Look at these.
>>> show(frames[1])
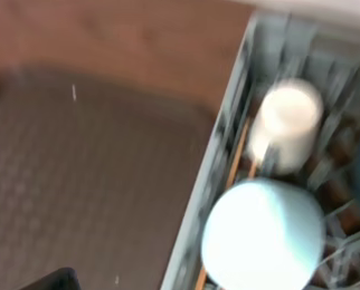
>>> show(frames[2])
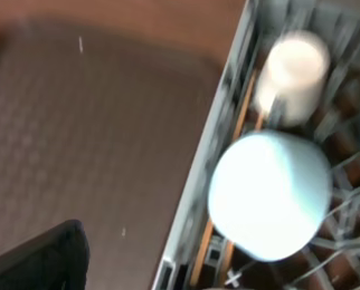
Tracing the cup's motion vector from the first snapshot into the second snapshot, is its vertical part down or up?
up
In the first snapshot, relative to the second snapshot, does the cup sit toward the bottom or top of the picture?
bottom
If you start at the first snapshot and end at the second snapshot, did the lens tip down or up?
down
